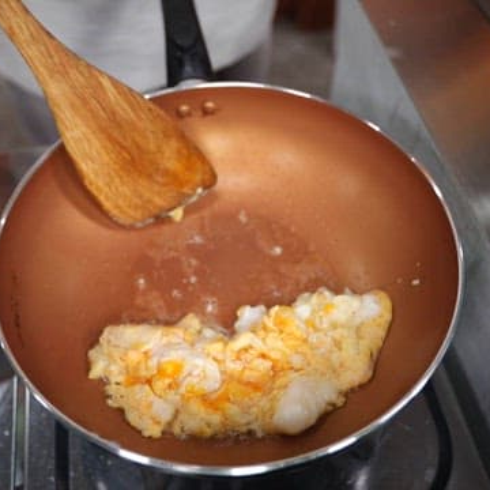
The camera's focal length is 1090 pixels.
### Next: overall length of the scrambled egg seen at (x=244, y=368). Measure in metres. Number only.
0.172

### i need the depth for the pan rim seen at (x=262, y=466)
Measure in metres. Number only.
0.569

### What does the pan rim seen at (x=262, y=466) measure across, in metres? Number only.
0.242

